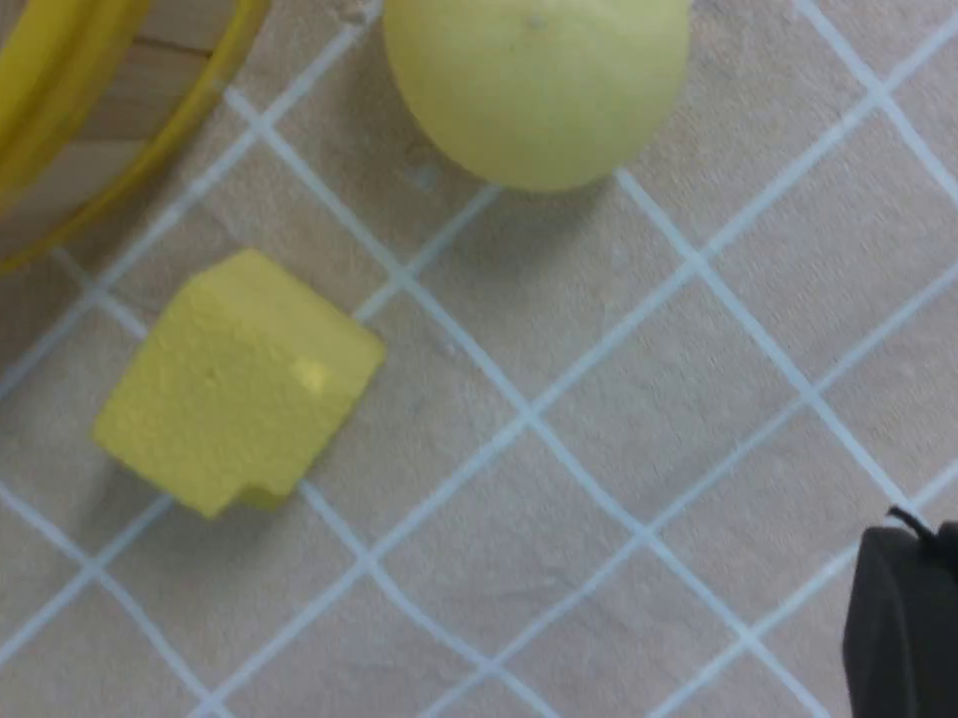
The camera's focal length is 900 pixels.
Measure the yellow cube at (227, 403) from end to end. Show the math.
True size ≈ 5.0 cm
Opposite edges: (167, 490), (308, 287)
Apparent size = sqrt((308 - 167)^2 + (490 - 287)^2) = 247 px
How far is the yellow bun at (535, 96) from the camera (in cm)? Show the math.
True size ≈ 5.1 cm
Opposite edges: (401, 96), (678, 96)
Apparent size = 678 - 401 = 277 px
Depth = focal length * true size / apparent size = 900 * 5.1 / 277 = 16.6 cm
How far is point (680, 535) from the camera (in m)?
0.212
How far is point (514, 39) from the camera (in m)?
0.154
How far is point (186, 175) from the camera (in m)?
0.190
